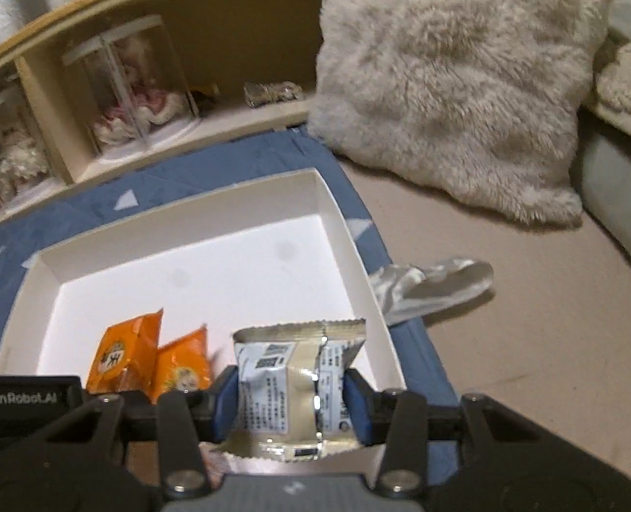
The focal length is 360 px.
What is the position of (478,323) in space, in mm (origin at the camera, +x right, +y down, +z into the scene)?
(135, 53, 274)

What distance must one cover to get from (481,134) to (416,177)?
0.093 m

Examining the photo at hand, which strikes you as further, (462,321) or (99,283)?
(99,283)

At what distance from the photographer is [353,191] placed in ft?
1.236

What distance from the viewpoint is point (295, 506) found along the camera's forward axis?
1.85 inches

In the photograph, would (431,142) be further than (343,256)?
Yes

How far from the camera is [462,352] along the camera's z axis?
258 millimetres

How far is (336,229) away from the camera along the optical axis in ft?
0.986

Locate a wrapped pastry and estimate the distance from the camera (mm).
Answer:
[294, 386], 123 mm

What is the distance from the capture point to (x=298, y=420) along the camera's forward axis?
11.9cm

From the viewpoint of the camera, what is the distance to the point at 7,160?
45.6 centimetres

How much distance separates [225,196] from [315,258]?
10.4 cm

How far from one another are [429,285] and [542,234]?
0.577ft

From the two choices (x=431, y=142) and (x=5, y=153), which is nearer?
(x=431, y=142)

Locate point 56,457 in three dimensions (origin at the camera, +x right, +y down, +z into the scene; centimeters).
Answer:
(-4.9, 3.7, 4.8)

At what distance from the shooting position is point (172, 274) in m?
0.328

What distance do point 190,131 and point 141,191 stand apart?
0.163 m

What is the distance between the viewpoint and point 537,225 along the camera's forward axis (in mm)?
349
